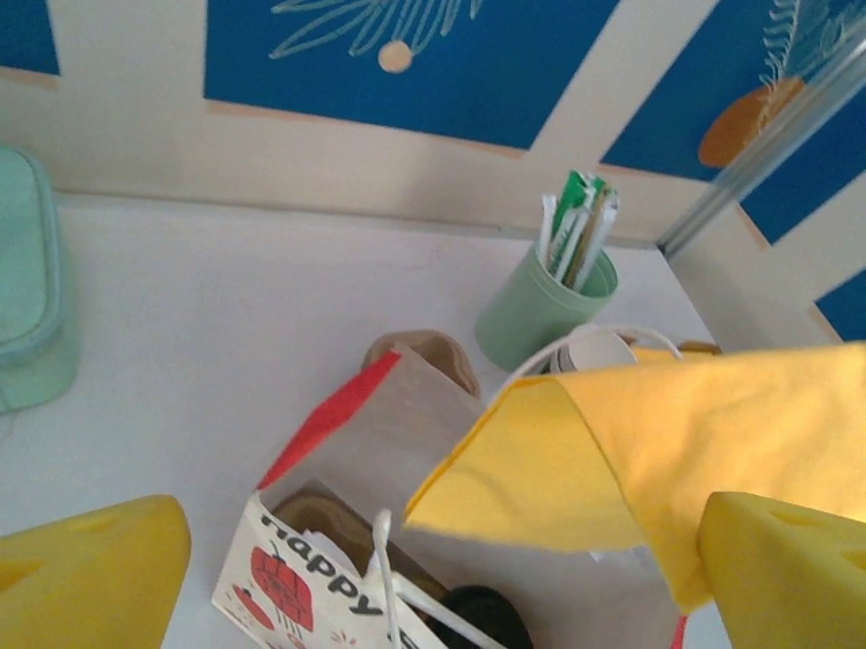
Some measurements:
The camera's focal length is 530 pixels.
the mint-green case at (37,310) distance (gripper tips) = 43.7 centimetres
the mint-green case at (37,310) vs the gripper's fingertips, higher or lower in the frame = higher
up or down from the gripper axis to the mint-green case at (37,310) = down
